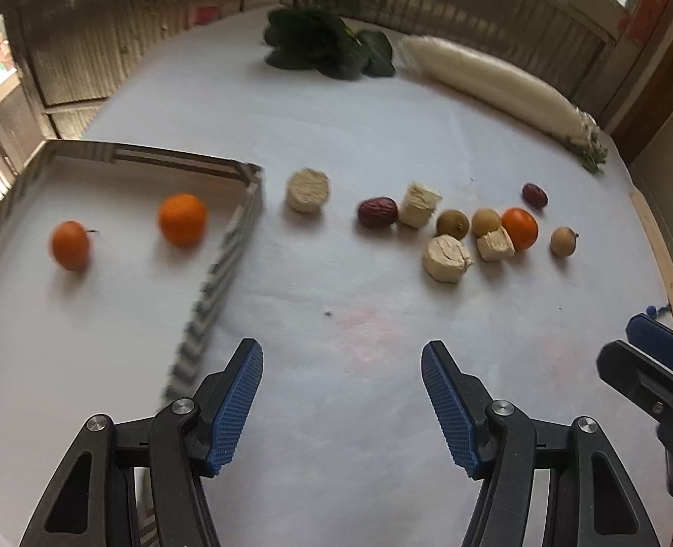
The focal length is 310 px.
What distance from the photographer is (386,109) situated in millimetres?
288

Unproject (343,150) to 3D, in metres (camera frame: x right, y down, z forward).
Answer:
(0.005, -0.102, 0.246)

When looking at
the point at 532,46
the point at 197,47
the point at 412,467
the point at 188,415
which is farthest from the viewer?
the point at 532,46

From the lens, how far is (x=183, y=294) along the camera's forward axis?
6.59 inches

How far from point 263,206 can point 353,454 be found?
0.160 m

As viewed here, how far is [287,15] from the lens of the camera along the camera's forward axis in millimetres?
268

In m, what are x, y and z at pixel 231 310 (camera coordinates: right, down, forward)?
(-0.059, 0.021, 0.169)

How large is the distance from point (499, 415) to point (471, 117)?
0.351 m

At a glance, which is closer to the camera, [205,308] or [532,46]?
[205,308]

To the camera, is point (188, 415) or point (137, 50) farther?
point (137, 50)

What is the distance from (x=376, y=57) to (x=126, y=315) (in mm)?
374

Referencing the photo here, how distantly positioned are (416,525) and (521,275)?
18.9 cm

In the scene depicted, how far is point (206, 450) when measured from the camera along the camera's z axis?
0.209 ft

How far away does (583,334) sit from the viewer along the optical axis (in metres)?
0.196

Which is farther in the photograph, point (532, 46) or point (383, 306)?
point (532, 46)

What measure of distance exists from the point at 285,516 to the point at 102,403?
0.116 metres

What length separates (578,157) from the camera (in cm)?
33.9

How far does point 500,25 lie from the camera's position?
14.73 inches

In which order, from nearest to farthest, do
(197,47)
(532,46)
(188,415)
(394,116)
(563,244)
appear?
(188,415) < (563,244) < (394,116) < (197,47) < (532,46)

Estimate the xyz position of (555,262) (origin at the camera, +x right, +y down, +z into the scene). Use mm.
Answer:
(192, -10, 226)

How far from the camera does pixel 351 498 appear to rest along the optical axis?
0.129 meters

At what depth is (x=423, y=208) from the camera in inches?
7.70

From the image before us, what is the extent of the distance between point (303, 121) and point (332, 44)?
5.63 inches
